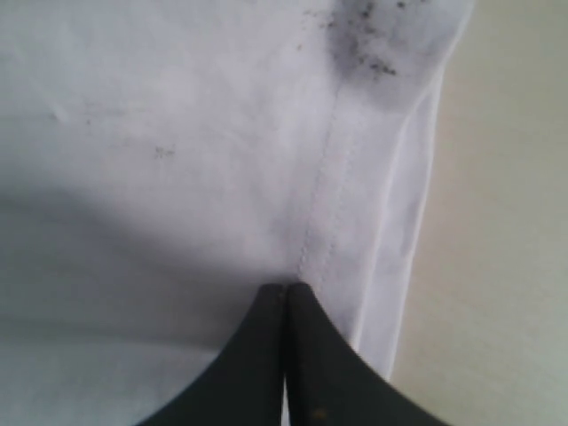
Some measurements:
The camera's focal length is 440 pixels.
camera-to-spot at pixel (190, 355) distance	12.5 centimeters
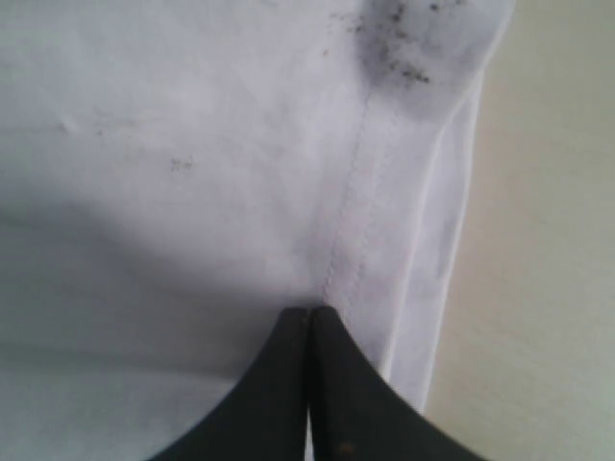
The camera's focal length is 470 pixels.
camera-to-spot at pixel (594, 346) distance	13.4 centimeters
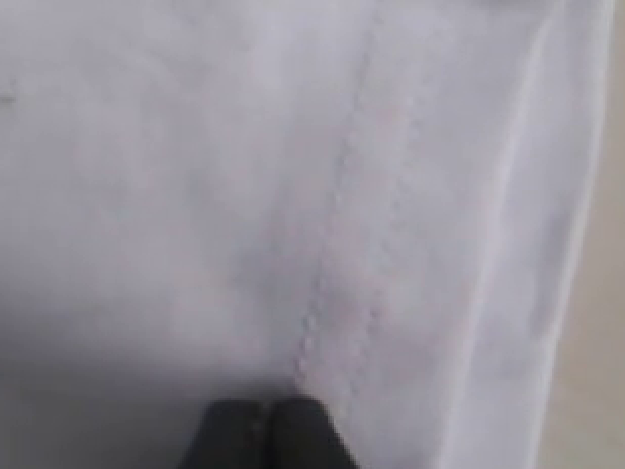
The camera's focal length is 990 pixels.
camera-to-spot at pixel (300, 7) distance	12.6 centimeters
